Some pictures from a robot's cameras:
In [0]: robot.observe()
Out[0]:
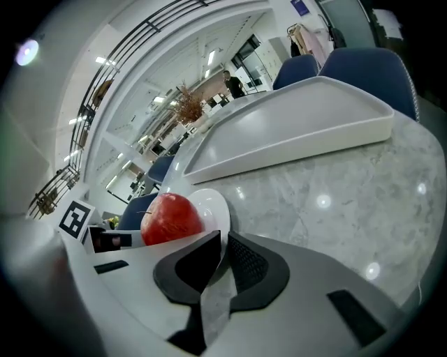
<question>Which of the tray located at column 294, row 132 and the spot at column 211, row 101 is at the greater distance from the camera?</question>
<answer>the spot at column 211, row 101</answer>
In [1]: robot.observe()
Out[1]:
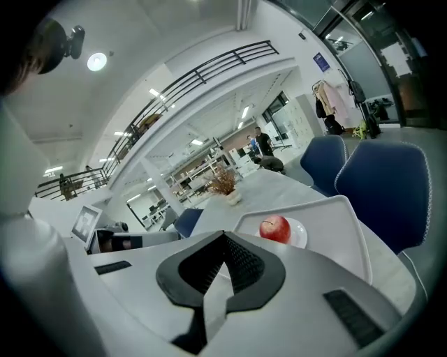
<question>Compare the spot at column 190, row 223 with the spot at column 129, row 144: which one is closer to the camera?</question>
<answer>the spot at column 190, row 223</answer>
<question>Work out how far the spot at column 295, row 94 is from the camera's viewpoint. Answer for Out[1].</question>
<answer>261.2 centimetres</answer>
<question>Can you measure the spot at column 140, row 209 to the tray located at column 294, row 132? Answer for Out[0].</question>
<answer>59.9 centimetres</answer>
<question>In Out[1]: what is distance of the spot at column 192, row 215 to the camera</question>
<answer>86.2 centimetres</answer>
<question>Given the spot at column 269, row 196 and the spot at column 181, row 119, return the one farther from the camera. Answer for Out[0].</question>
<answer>the spot at column 181, row 119</answer>
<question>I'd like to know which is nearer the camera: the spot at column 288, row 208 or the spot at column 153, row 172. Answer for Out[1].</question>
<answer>the spot at column 288, row 208</answer>
